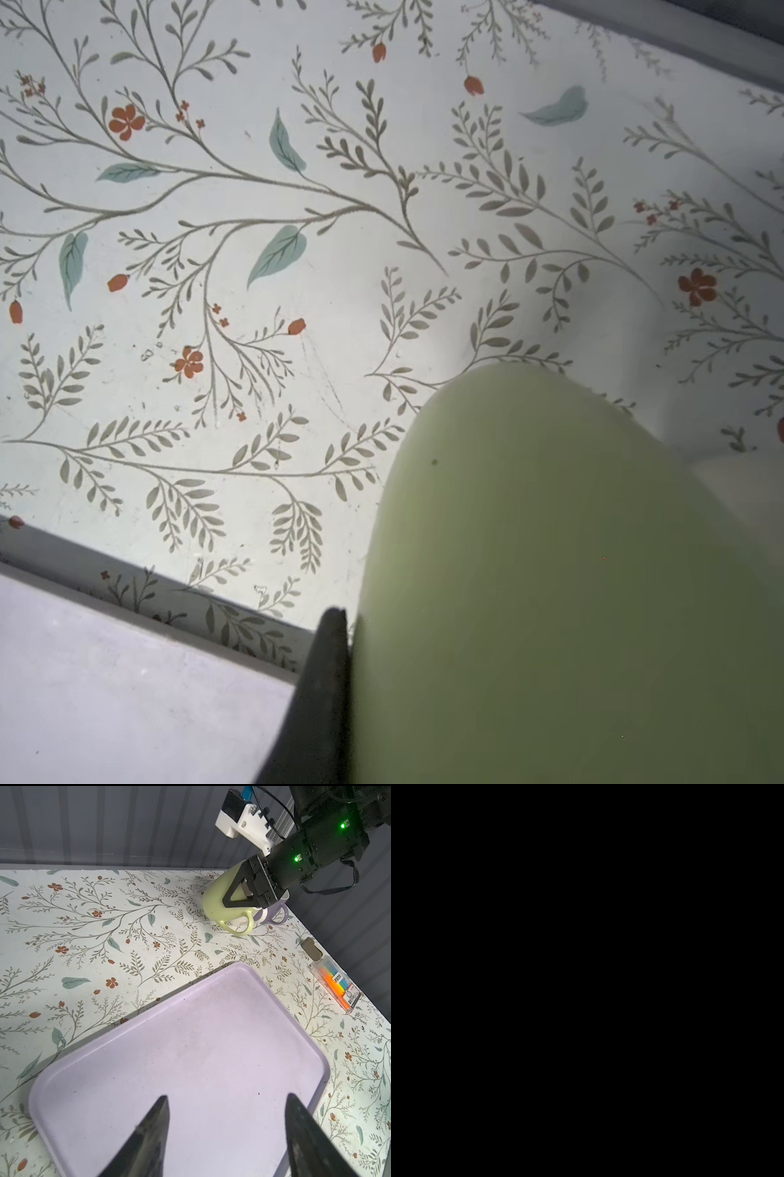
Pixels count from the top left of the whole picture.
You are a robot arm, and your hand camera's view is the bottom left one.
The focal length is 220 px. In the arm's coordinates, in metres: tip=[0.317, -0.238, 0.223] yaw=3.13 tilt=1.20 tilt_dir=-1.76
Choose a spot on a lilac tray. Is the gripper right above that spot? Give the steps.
Lilac tray: at (184, 1039)
Spot straight below the gripper: (147, 1152)
Gap right in the picture ≈ 0.026 m
Gap up in the picture ≈ 0.127 m
Picture right, in the arm's axes = (cos(yaw), sin(yaw)) = (cos(3.13), sin(3.13)) = (-1.000, 0.012)
Picture up, in the arm's axes = (-sin(yaw), cos(yaw)) = (-0.012, -1.000)
Move = gap right × picture right + gap up × picture up = 0.026 × (-1.000, 0.012) + 0.127 × (-0.012, -1.000) = (-0.028, -0.127) m
Goal = tip + move = (0.317, -0.238) + (-0.028, -0.127) = (0.289, -0.365) m
Length of the move = √((-0.028)² + (-0.127)²) = 0.130 m
Lined up (within 0.02 m)? 0.130 ≥ 0.02, so no
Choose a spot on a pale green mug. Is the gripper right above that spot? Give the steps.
Pale green mug: at (220, 899)
Spot straight below the gripper: (147, 1152)
Gap right in the picture ≈ 0.038 m
Gap up in the picture ≈ 0.334 m
Picture right, in the arm's axes = (cos(yaw), sin(yaw)) = (cos(3.13), sin(3.13)) = (-1.000, 0.012)
Picture up, in the arm's axes = (-sin(yaw), cos(yaw)) = (-0.012, -1.000)
Move = gap right × picture right + gap up × picture up = 0.038 × (-1.000, 0.012) + 0.334 × (-0.012, -1.000) = (-0.042, -0.334) m
Goal = tip + move = (0.317, -0.238) + (-0.042, -0.334) = (0.275, -0.572) m
Length of the move = √((-0.042)² + (-0.334)²) = 0.337 m
Lined up (within 0.02 m)? 0.337 ≥ 0.02, so no
